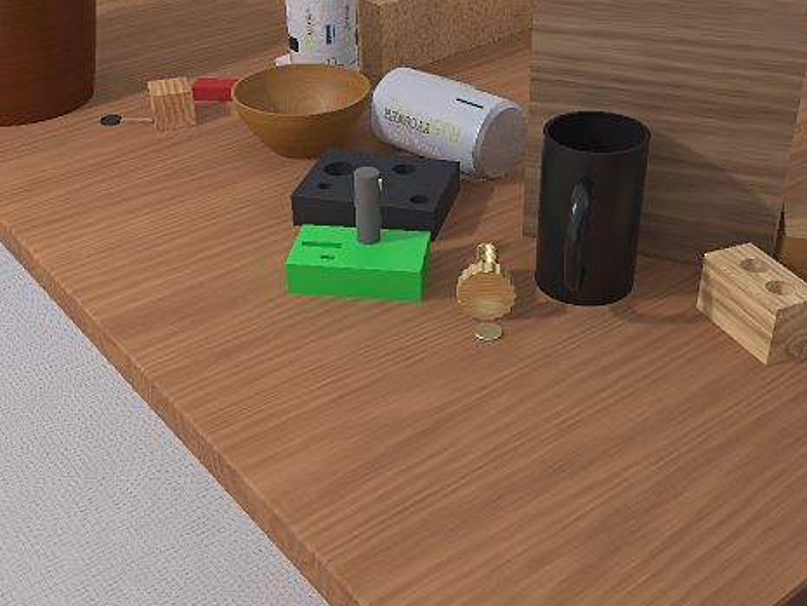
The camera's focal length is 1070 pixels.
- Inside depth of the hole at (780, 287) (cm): 0.7
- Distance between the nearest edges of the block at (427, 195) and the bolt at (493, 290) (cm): 5.5
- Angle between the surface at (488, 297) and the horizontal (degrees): 90
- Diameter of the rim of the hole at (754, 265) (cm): 1.8
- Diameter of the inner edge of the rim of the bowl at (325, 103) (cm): 11.3
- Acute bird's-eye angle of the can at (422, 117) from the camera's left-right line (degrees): 43
